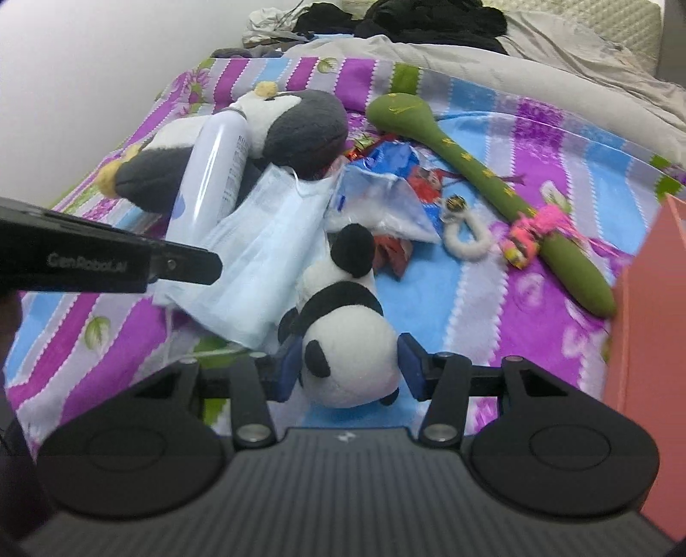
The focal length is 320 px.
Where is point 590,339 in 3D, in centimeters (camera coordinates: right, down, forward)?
(19.7, 5.9, 19.8)

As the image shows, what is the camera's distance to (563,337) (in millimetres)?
207

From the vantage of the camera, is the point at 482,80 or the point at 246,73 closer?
the point at 482,80

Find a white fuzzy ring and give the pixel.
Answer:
(465,240)

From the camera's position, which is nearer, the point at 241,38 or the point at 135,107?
the point at 135,107

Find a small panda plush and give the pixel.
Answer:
[343, 300]

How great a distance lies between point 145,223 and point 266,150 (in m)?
0.205

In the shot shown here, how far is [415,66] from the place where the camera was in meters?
0.457

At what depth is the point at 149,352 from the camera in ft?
0.759

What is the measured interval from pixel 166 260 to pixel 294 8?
73.87 inches

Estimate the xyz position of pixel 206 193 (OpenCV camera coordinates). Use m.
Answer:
(-0.126, -0.066, 0.260)

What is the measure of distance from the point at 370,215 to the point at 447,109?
1.065ft

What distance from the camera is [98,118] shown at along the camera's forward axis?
833 millimetres

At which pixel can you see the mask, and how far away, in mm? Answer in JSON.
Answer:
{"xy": [257, 257], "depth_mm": 259}

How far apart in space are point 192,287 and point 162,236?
0.529ft

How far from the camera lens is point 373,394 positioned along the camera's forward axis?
13.8 centimetres

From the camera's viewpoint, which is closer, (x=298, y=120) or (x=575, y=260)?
(x=575, y=260)

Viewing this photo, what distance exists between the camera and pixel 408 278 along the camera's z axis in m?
0.268

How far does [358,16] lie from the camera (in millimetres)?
1375

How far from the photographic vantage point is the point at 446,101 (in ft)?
1.521
